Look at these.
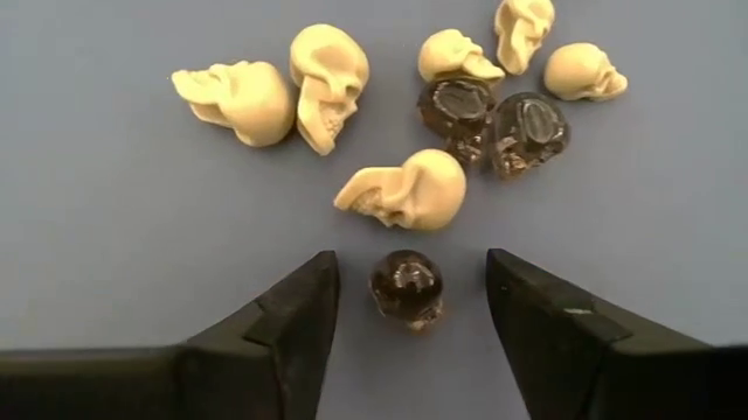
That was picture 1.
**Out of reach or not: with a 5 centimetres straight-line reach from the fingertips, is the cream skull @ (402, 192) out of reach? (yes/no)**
No.

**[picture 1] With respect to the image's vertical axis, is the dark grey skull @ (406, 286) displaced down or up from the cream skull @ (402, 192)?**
Down.

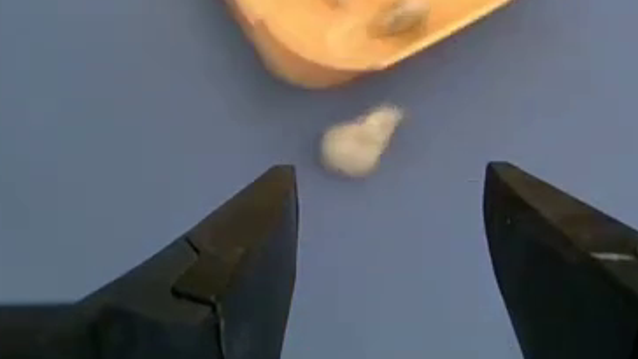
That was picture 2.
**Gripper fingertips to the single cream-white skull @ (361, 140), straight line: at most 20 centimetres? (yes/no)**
Yes.

